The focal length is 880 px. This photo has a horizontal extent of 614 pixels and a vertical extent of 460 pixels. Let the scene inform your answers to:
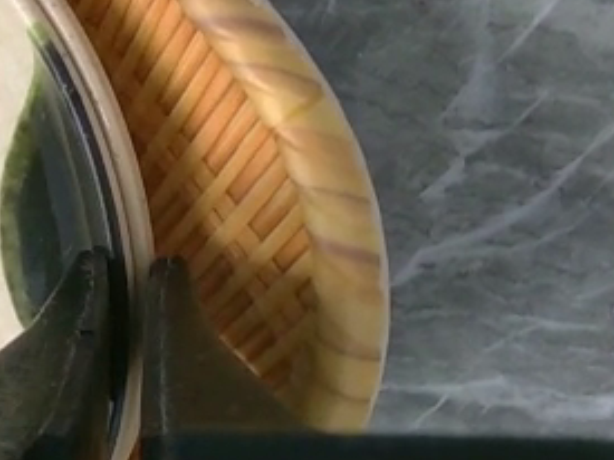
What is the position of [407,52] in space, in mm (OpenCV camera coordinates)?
(21, -38, 192)

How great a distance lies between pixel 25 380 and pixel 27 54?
0.255ft

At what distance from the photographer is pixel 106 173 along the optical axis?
0.134 m

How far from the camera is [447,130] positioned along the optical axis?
0.637ft

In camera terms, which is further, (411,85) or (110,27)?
(411,85)

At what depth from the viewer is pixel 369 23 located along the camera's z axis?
0.193m

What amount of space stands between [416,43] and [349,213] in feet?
0.252

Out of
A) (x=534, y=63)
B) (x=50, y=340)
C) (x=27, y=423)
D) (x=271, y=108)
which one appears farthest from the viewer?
(x=534, y=63)

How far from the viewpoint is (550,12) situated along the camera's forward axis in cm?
17.9

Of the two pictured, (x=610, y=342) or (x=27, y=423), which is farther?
(x=610, y=342)

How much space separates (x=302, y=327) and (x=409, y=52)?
79 mm

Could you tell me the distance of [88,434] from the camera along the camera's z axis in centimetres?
9.0

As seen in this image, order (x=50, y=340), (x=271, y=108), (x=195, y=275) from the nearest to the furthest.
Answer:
(x=50, y=340)
(x=271, y=108)
(x=195, y=275)

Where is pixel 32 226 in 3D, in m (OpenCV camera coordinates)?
(-0.051, 0.000, 0.157)

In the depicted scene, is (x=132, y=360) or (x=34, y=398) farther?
(x=132, y=360)

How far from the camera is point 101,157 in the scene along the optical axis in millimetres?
133

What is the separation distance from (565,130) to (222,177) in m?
0.080

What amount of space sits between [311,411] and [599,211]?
84 mm

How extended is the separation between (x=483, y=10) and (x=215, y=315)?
85 millimetres

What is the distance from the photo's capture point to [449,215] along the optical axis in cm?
20.0

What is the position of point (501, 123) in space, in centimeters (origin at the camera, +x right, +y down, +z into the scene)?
(4.0, -2.2, 18.9)

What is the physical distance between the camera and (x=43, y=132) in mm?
146

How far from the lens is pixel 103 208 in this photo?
0.442ft
